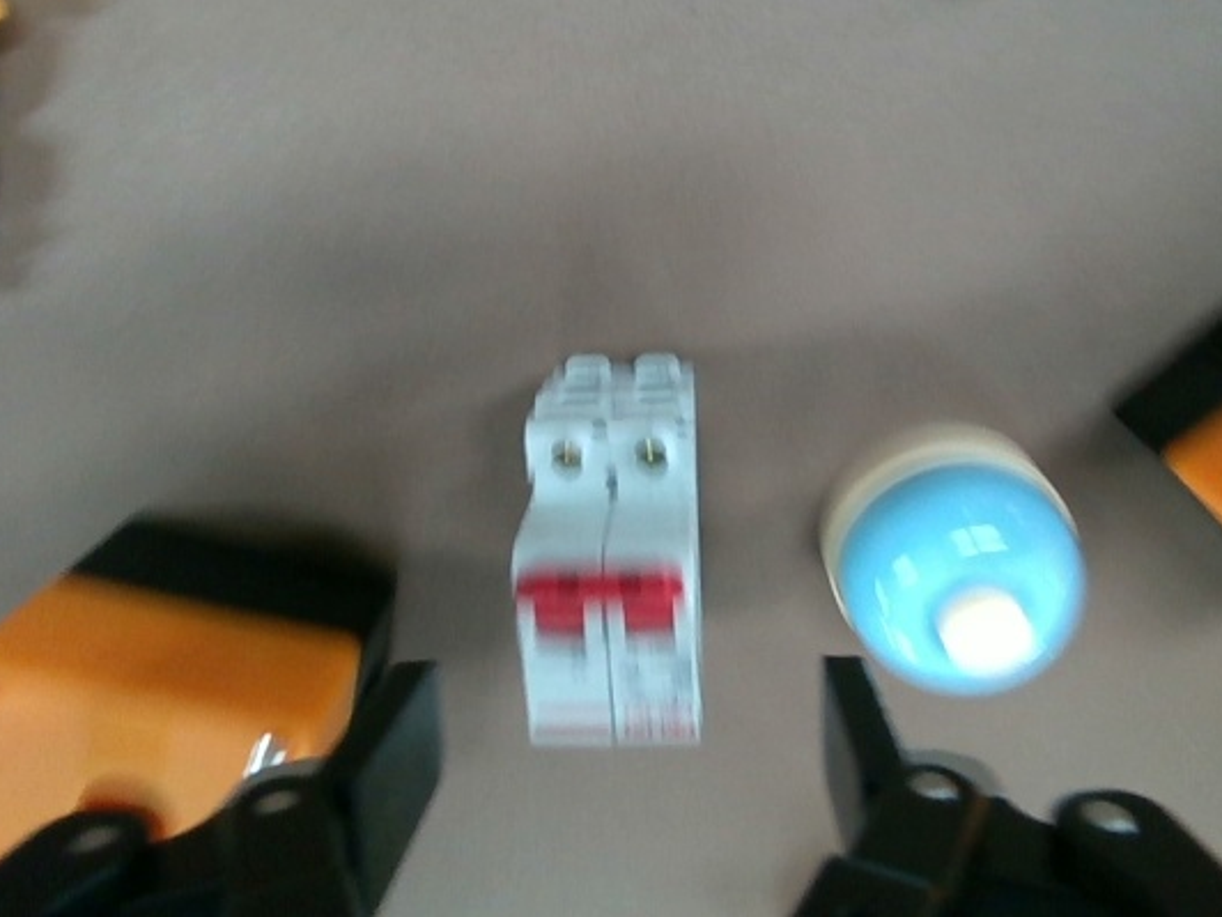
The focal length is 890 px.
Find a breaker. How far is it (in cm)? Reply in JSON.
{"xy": [607, 600], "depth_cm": 17.0}
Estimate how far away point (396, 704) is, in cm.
13.7
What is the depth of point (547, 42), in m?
0.199
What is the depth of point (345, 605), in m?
0.233
